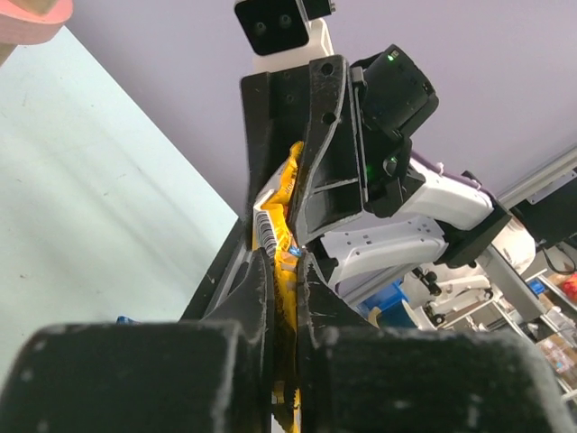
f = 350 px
How much distance separates the camera from the point at <335, 237> in cm?

roughly 48.9 cm

How far is the point at <260, 58> from me, looking through this camera in cm?

roughly 24.9 cm

checking depth order, the point at <131, 89> or the point at <4, 160> nearer the camera?

the point at <4, 160>

